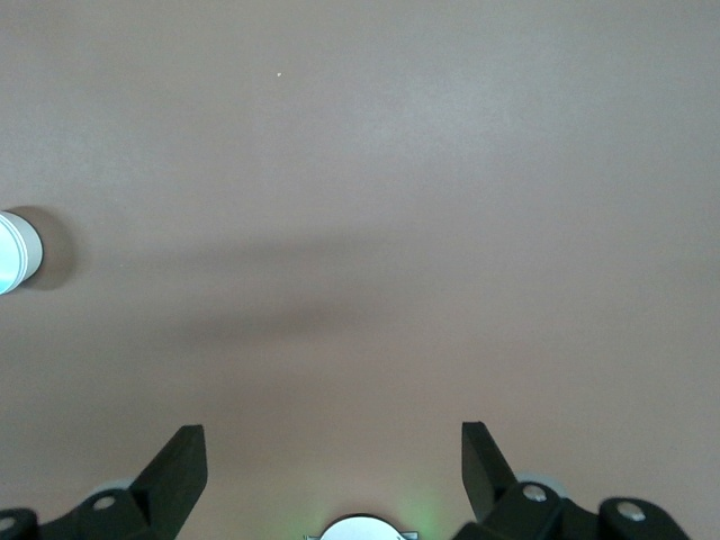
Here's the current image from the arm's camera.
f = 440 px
1. In this image, is the point at (378,82) over 110 cm away from the camera?
no
2. Which one is farther, camera-wise: the point at (510,115) or the point at (84,333)?
The point at (84,333) sits farther back.
3. Please compute the straight-line distance between the white bowl wall located at (12,252) and the point at (194,71). Use cm.
Roughly 33.5 cm.
4. Report the depth value at the white bowl wall located at (12,252). Use cm.
Looks like 56.4 cm.
